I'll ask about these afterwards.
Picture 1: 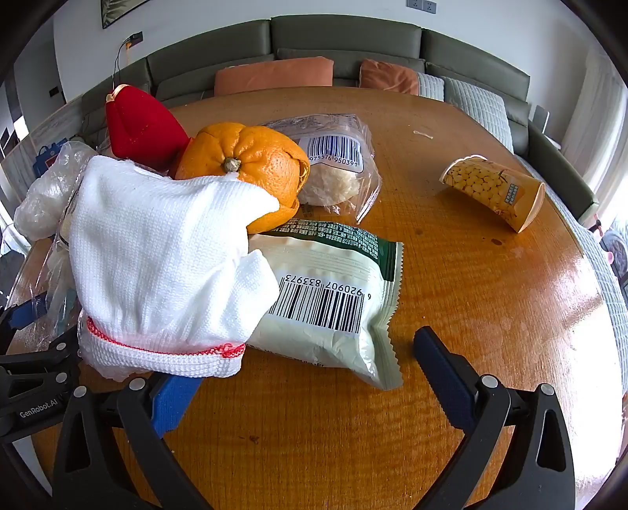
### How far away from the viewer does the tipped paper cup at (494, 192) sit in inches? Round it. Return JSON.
{"estimate_in": 6}

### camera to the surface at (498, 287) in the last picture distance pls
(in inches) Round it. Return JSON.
{"estimate_in": 5}

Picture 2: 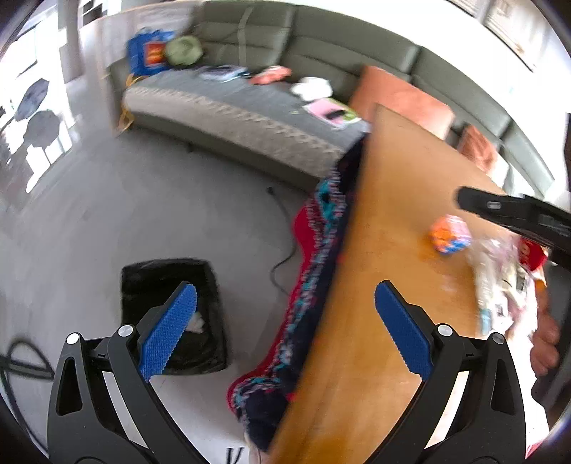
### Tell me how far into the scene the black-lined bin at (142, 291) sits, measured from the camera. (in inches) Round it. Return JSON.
{"estimate_in": 26}

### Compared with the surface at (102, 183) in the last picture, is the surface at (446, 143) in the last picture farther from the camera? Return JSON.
{"estimate": false}

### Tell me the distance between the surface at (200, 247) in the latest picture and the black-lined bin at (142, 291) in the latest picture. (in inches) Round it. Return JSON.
{"estimate_in": 13}

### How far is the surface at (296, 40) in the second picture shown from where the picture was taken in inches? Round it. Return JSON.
{"estimate_in": 39}

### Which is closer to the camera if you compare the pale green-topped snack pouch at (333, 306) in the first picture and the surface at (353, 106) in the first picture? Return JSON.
{"estimate": "pale green-topped snack pouch at (333, 306) in the first picture"}

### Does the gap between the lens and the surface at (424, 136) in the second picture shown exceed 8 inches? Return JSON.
{"estimate": true}

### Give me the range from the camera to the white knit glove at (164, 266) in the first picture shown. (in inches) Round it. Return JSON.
{"estimate_in": 2}

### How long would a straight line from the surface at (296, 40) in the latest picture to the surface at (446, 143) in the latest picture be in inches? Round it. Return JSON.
{"estimate_in": 44}

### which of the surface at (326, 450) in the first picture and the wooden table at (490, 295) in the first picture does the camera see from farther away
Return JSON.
{"estimate": "wooden table at (490, 295) in the first picture"}

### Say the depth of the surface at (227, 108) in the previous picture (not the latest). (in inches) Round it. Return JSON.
{"estimate_in": 13}

